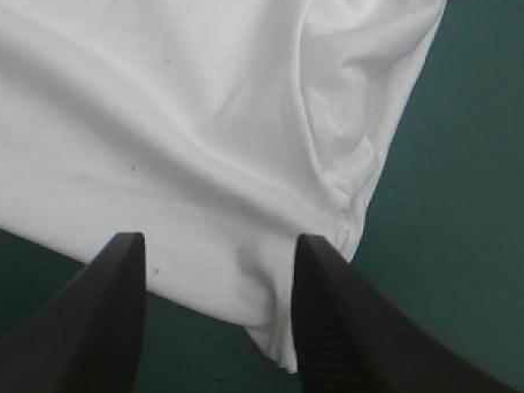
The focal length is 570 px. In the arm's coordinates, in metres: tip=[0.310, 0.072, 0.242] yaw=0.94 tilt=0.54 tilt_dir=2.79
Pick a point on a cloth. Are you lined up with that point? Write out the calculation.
Cloth: at (179, 60)
Spot straight below the gripper: (265, 241)
Offset right in the picture ≈ -0.045 m
Offset up in the picture ≈ 0.092 m
Picture right, in the arm's axes = (cos(yaw), sin(yaw)) = (cos(0.94), sin(0.94)) = (0.590, 0.808)
Picture up, in the arm's axes = (-sin(yaw), cos(yaw)) = (-0.808, 0.590)
Move = offset right × picture right + offset up × picture up = -0.045 × (0.590, 0.808) + 0.092 × (-0.808, 0.590) = (-0.101, 0.018) m
New position = tip + move = (0.310, 0.072) + (-0.101, 0.018) = (0.209, 0.090) m
Distance to move = √((-0.101)² + 0.018²) = 0.103 m
Lined up (within 0.02 m)? 0.103 ≥ 0.02, so no
